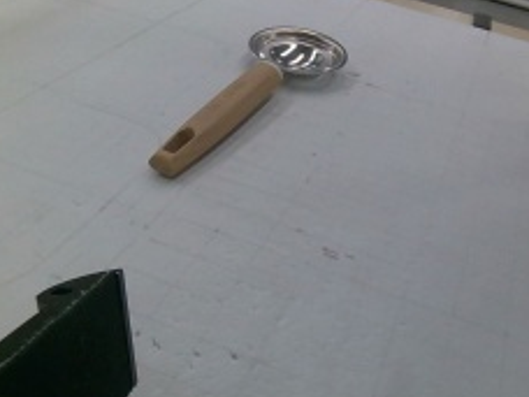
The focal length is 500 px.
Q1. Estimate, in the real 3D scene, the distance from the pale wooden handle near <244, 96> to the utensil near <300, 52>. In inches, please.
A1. 3.7

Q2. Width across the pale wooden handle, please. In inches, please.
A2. 0.8

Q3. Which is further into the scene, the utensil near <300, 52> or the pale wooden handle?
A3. utensil

